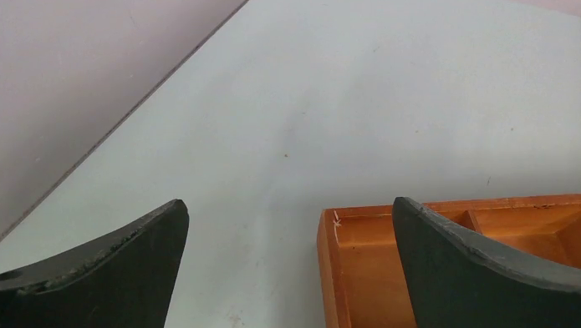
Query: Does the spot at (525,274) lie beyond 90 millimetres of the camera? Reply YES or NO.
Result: NO
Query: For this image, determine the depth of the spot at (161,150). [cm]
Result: 29.9 centimetres
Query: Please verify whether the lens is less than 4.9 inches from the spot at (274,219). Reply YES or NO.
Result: NO
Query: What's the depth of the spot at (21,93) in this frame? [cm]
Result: 27.1 centimetres
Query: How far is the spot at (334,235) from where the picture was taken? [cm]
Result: 21.0 centimetres
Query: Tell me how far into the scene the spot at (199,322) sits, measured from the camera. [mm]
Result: 220 millimetres
